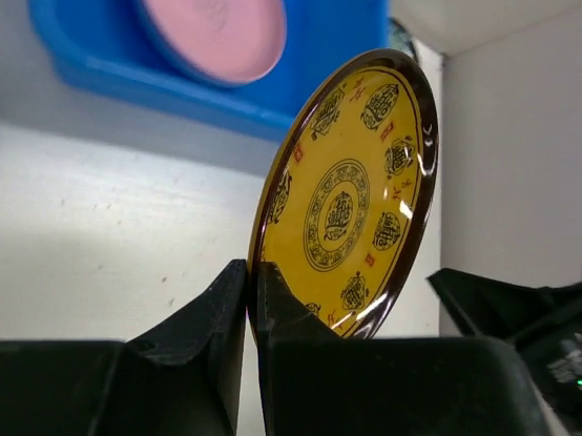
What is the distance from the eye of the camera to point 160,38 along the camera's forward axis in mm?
412

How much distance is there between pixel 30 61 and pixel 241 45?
23.0 cm

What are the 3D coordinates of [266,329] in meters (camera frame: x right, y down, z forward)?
(-0.005, 0.023, 0.085)

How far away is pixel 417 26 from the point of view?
822 millimetres

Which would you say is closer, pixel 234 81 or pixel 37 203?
pixel 37 203

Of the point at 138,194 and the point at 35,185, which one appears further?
the point at 138,194

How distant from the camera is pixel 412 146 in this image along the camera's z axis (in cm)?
21.3

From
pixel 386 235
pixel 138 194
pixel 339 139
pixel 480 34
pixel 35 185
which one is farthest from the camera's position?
pixel 480 34

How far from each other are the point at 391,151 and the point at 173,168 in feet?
1.033

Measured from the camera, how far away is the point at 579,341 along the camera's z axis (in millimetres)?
342

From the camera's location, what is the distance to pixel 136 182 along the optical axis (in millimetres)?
433

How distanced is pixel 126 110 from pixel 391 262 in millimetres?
340

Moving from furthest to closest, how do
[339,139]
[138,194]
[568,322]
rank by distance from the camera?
[138,194], [568,322], [339,139]

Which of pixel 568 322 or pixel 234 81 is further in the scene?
pixel 234 81

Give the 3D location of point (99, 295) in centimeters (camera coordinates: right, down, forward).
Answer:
(-19.2, 7.8, 40.1)

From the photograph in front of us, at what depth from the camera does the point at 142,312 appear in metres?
0.427

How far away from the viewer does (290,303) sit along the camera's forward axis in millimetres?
101

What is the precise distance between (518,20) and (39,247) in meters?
0.877

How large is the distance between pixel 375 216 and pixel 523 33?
2.647ft

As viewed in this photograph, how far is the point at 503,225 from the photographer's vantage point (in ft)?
2.579

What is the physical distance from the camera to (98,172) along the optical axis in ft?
1.341

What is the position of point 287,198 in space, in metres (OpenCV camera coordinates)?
(-0.002, -0.008, 0.160)

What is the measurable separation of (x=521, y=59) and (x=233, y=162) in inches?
25.18
